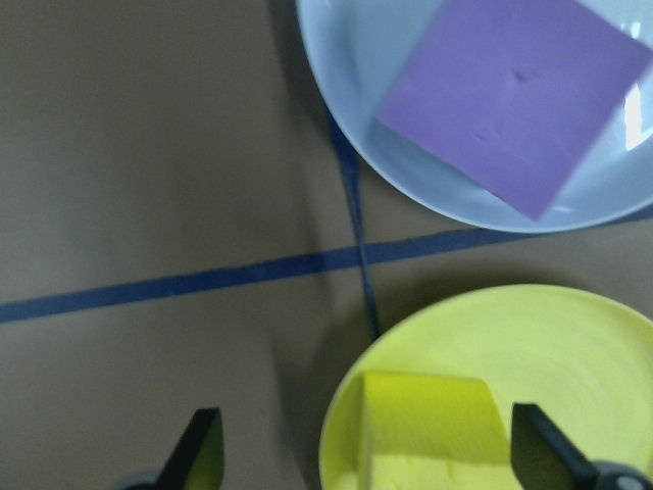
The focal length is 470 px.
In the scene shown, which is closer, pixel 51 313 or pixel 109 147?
pixel 109 147

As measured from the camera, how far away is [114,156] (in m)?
0.221

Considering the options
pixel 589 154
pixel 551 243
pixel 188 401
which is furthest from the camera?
pixel 188 401

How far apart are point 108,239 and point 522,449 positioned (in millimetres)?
201

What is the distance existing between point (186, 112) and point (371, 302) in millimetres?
127

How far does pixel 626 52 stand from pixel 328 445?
22.1 cm

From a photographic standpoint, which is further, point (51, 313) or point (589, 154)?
point (51, 313)

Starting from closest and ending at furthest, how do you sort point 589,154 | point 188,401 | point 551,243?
point 589,154, point 551,243, point 188,401

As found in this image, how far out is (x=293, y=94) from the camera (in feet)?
0.691

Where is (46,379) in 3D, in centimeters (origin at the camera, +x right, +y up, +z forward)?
(-15.5, -7.3, 25.6)

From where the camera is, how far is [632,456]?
254 millimetres

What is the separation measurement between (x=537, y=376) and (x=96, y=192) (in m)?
0.239

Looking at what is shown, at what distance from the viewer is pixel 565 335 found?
9.30 inches

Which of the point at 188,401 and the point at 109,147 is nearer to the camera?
the point at 109,147

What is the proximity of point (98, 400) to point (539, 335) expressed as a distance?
23.6 cm

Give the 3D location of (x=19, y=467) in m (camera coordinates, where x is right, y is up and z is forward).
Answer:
(-0.181, -0.130, 0.273)

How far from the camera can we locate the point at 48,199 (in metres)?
0.229

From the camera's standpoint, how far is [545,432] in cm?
12.6

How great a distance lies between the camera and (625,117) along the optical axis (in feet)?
0.680

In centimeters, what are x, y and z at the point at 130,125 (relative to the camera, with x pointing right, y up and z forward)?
(-9.2, 5.5, 21.7)

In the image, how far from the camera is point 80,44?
0.684 feet

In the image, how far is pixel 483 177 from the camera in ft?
0.658

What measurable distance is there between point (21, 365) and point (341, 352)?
0.173 meters
